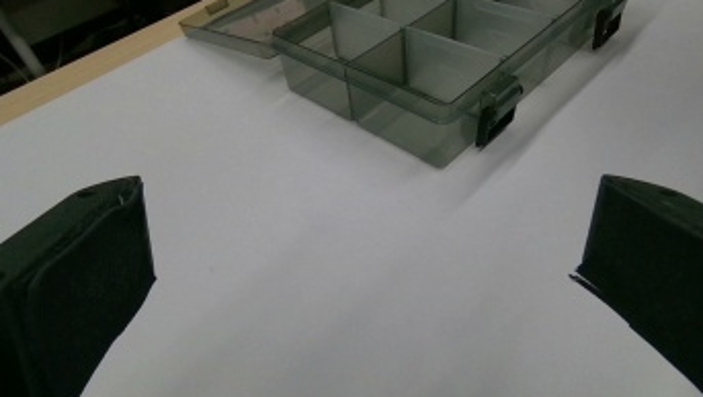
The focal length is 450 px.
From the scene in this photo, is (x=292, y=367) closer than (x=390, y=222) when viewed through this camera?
Yes

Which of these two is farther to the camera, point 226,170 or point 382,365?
point 226,170

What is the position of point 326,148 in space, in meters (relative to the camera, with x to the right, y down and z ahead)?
(-0.014, -0.028, 0.250)

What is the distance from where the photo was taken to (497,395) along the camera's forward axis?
0.506 feet

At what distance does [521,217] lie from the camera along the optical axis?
203 mm

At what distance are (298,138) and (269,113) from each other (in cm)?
3.4

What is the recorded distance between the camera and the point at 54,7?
1326mm

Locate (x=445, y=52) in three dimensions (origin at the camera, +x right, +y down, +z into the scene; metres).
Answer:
(0.051, -0.079, 0.240)

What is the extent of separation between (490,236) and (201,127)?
7.32 inches

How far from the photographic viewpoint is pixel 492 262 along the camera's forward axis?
18.9cm

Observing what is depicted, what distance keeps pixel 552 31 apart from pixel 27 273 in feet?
0.822

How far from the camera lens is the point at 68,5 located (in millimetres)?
1347

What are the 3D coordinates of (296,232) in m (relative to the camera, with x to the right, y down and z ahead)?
(-0.027, 0.016, 0.213)

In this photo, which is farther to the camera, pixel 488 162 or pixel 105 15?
pixel 105 15

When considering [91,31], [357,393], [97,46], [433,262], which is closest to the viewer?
[357,393]

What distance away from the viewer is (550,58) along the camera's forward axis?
0.836ft

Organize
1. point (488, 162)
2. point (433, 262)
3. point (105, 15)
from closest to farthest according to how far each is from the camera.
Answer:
point (433, 262)
point (488, 162)
point (105, 15)

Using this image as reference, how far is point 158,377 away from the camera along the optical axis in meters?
0.171

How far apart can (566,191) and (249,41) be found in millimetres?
230

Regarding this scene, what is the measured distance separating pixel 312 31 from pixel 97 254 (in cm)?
24.3

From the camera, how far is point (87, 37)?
5.438ft

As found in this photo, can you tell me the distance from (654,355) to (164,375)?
17.9 cm

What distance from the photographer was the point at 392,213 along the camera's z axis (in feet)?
0.701
